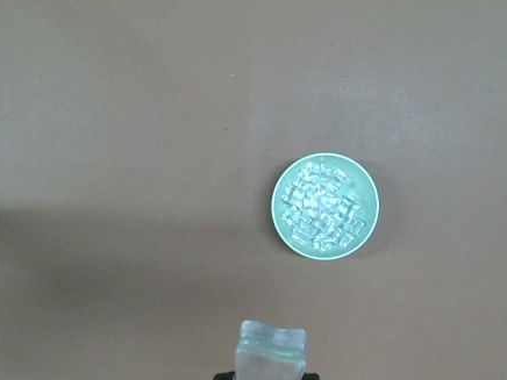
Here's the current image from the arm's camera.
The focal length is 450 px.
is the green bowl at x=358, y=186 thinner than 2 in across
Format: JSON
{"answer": false}
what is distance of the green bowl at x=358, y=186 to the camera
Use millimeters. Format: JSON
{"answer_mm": 589}
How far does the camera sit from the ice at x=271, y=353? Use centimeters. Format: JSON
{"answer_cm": 15.7}
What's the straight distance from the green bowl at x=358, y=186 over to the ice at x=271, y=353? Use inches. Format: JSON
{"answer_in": 17.8}
